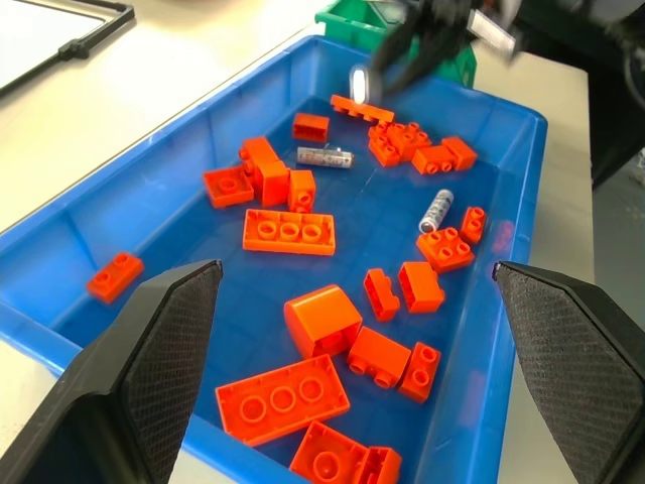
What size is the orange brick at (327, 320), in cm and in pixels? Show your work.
Physical span ≈ 3.9 cm
Endpoints: (291, 335), (356, 310)
Span in the image = sqrt((356 - 291)^2 + (335 - 310)^2) = 70 px
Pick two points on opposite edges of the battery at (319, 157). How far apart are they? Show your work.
Physical span ≈ 4.5 cm
Endpoints: (297, 156), (353, 159)
Span in the image = sqrt((353 - 297)^2 + (159 - 156)^2) = 56 px
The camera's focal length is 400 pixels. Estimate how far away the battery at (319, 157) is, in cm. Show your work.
Depth = focal length * physical span / span in the image = 400 * 4.5 / 56 = 32.1 cm
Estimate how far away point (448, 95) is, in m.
0.344
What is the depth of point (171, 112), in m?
0.350
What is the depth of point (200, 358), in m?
0.085
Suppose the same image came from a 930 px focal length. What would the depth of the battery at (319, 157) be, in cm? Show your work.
Depth = focal length * physical span / span in the image = 930 * 4.5 / 56 = 74.7 cm
